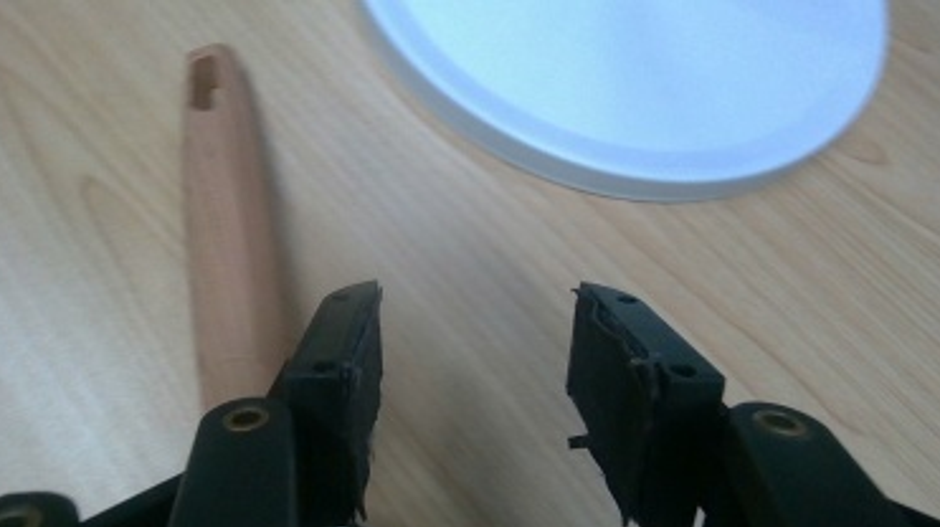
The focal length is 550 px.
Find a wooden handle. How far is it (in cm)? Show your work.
Location: (239, 315)
Endpoints: (189, 228), (270, 220)
Span in pixels = √((270 − 189)² + (228 − 220)²) = 81 px
Actual span ≈ 2.0 cm
Depth = focal length × actual span ÷ span in pixels = 550 × 2.0 ÷ 81 = 13.6 cm
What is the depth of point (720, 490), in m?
0.07
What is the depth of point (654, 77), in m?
0.19
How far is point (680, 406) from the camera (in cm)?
7.1
